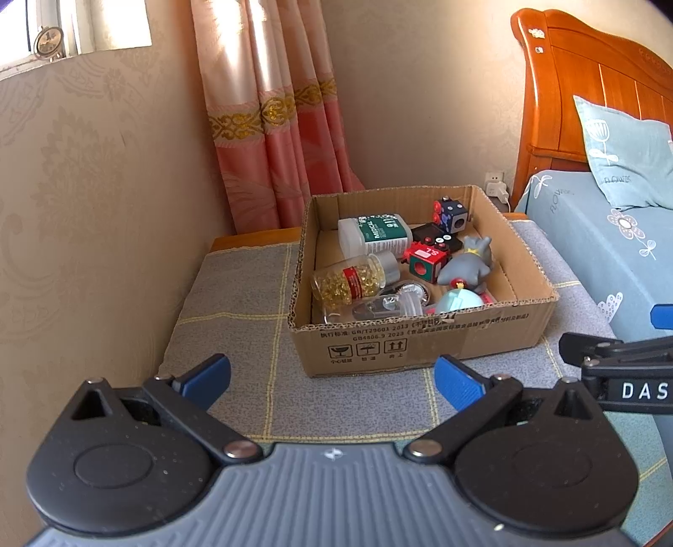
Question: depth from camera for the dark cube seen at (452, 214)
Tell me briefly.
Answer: I'd estimate 0.395 metres.

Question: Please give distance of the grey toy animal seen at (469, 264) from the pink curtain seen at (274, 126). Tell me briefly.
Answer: My estimate is 0.395 metres.

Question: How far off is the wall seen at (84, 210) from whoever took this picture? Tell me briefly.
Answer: I'd estimate 0.232 metres.

